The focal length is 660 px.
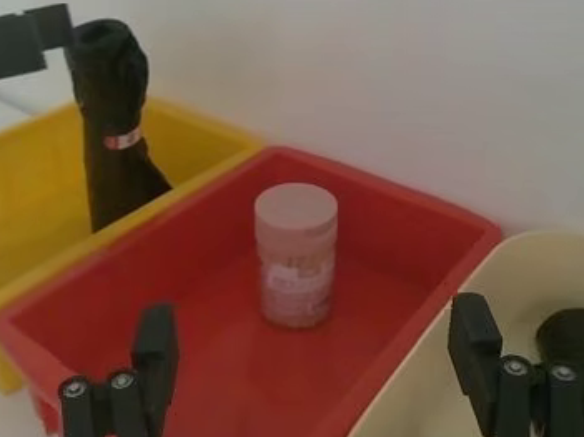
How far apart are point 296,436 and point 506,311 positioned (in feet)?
0.472

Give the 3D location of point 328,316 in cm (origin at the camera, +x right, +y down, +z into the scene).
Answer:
(2.3, 6.2, 42.4)

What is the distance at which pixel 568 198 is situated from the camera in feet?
1.254

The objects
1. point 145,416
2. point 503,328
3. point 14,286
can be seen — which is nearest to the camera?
point 145,416

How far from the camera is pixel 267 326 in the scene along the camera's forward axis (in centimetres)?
41.6

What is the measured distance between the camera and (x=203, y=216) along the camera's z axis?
42.3cm

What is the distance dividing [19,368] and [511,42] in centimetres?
30.3

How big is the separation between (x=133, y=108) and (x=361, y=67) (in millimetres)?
151

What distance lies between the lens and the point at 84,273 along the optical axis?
354 mm

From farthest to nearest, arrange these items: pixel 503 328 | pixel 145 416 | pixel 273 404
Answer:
pixel 503 328, pixel 273 404, pixel 145 416

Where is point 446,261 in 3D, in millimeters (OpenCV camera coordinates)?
(98, 27, 418)

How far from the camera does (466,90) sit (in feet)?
1.270

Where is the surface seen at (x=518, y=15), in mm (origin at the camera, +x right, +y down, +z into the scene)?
(123, -111, 350)

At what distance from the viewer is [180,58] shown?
514 mm

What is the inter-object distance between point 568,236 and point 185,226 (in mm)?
228

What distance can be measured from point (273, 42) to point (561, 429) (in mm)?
365

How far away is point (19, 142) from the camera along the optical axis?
49.3 centimetres

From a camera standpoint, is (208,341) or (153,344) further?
(208,341)

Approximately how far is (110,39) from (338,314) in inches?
8.87

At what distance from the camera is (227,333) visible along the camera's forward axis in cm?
41.1

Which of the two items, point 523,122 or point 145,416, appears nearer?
point 145,416

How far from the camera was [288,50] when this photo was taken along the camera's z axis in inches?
17.68

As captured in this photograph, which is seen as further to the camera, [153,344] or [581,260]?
[581,260]
